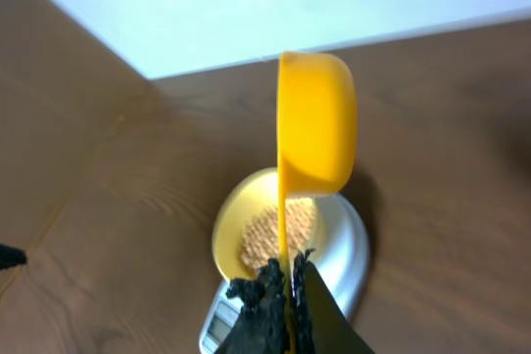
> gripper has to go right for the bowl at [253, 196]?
No.
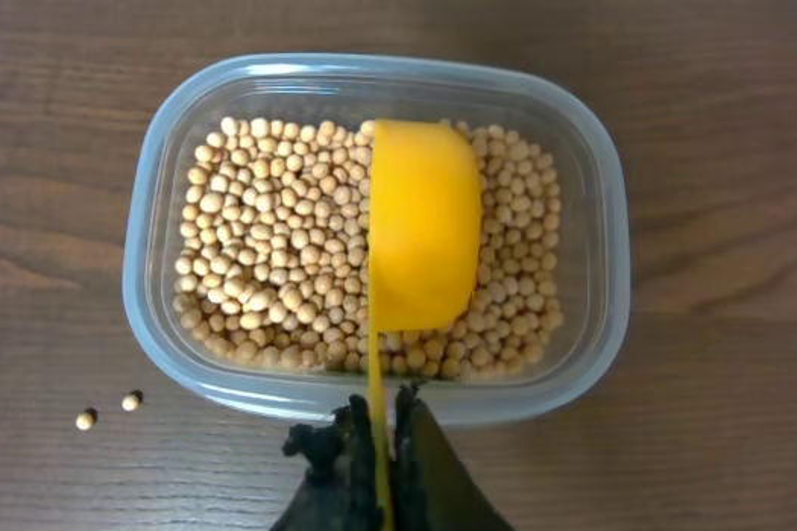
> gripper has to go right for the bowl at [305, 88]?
No.
